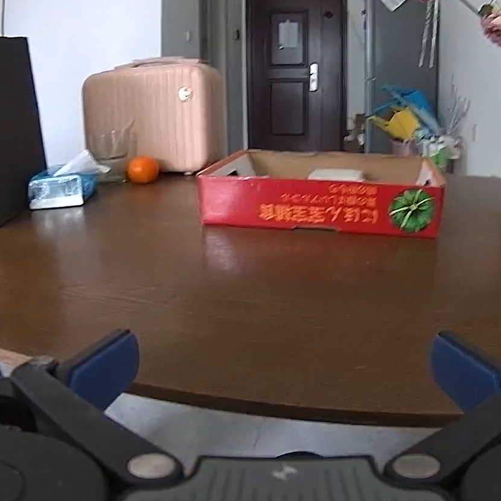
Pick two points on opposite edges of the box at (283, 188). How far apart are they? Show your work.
True span ≈ 32.2 cm
Opposite edges: (197, 183), (443, 198)
Span in pixels = √((443 - 197)² + (198 - 183)²) = 246 px
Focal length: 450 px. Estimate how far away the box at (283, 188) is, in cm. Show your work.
Distance = focal length · true span / span in pixels = 450 · 32.2 / 246 = 58.9 cm
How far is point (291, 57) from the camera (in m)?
4.89
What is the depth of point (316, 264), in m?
0.49
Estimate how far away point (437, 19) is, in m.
2.96
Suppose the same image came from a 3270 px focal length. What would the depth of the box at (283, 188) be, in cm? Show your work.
Distance = focal length · true span / span in pixels = 3270 · 32.2 / 246 = 428.0 cm
